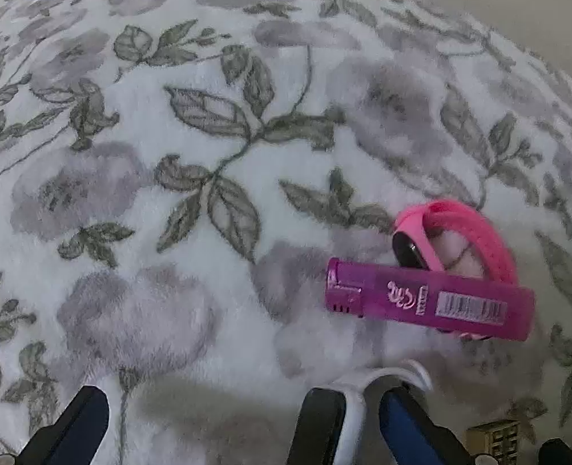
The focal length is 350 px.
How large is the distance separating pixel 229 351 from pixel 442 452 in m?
0.082

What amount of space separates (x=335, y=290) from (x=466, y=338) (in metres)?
0.065

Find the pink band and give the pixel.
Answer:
[454,238]

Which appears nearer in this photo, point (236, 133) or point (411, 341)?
point (411, 341)

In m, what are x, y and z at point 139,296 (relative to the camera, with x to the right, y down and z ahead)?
(-0.057, 0.024, 0.127)

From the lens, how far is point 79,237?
0.135 metres

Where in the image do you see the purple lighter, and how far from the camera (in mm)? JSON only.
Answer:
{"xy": [431, 304], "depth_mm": 113}

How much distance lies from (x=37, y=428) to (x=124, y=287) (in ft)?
0.238

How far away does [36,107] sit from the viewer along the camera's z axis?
0.551 feet

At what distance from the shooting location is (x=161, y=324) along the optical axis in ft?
0.406

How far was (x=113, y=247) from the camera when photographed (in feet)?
0.442

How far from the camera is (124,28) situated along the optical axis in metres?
0.200

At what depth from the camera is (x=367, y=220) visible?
149 millimetres

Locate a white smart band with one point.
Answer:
[326,444]

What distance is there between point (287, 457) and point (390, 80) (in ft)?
0.636

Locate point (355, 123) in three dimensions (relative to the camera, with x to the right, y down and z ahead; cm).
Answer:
(3.6, -5.6, 17.1)

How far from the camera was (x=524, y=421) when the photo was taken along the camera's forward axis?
0.119m

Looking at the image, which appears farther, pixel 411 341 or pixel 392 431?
pixel 411 341

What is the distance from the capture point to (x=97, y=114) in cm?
16.5
